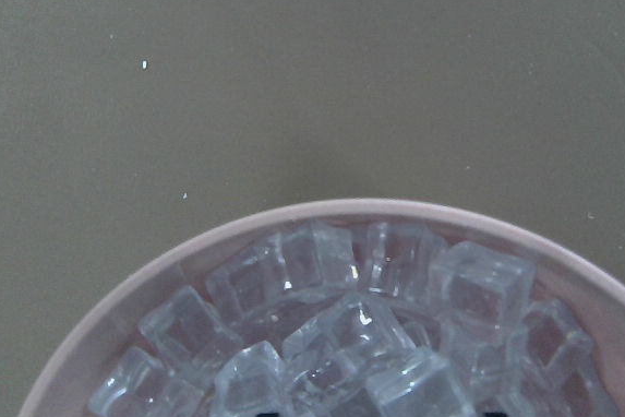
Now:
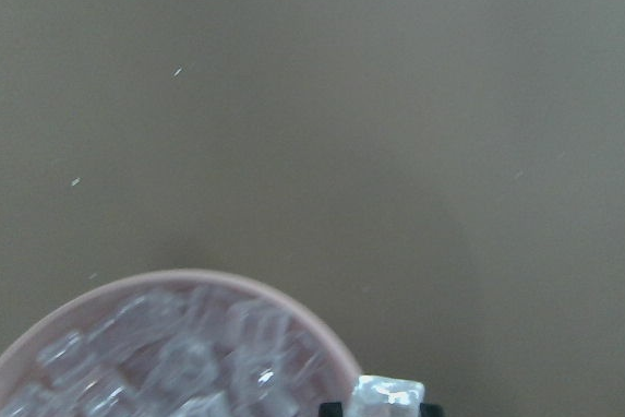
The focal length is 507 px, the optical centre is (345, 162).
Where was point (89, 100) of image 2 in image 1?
out of view
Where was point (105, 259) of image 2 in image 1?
[202, 179]
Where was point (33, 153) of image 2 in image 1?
[93, 27]
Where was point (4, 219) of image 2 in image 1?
[63, 123]
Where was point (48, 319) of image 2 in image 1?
[128, 287]
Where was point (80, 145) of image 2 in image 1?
[157, 15]
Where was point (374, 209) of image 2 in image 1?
[602, 110]
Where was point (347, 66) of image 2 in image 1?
out of view
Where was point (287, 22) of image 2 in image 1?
out of view
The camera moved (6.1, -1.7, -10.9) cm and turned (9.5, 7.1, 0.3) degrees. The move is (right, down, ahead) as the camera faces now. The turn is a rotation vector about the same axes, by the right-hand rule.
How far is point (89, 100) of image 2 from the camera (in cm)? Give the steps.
Match in image 1: out of view, so can't triangulate
Depth ≈ 33.4 cm
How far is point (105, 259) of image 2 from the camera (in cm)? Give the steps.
Match in image 1: (202, 179)
Lens distortion: small
Corrected for the turn = (202, 179) rotated by (-9.5, -7.1, -0.3) degrees = (128, 268)
Disparity in x = 128 - 105 = 23 px
Pixels from centre = 128 - 345 = -217 px
Depth = (focal length * move right - pixels from centre * move ahead) / disparity = (507 * 6.1 - (-217) * (-10.9)) / 23 = (3092.7 - 2365.3) / 23 = 727.4 / 23 = 31.6 cm
